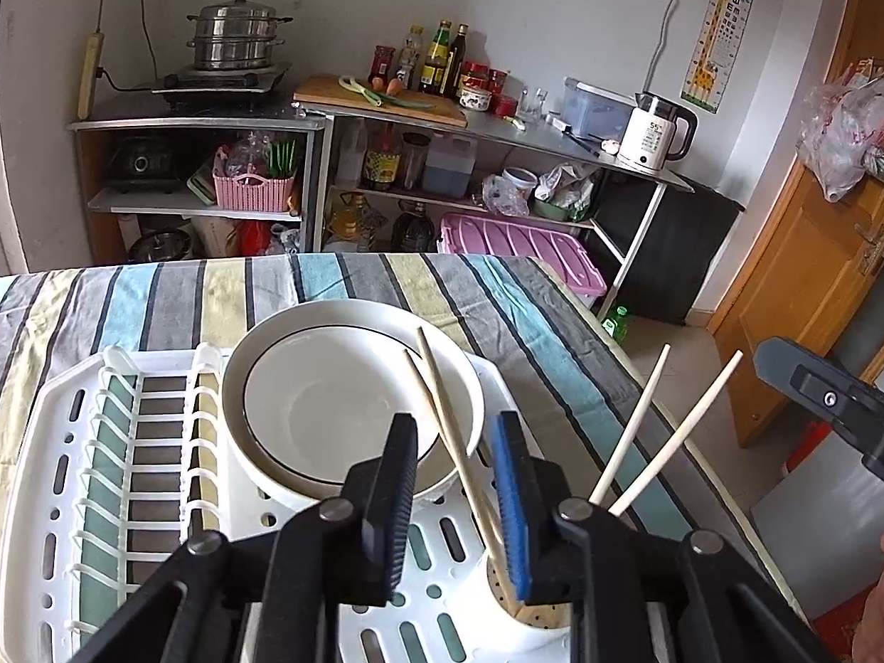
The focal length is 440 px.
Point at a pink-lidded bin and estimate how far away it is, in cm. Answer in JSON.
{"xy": [464, 232], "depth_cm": 144.6}
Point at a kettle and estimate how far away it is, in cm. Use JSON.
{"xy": [646, 146], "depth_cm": 113.8}
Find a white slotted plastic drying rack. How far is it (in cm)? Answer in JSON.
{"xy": [441, 656], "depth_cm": 18.9}
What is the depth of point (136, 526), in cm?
19.7
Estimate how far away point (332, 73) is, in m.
1.260
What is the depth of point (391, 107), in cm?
98.3
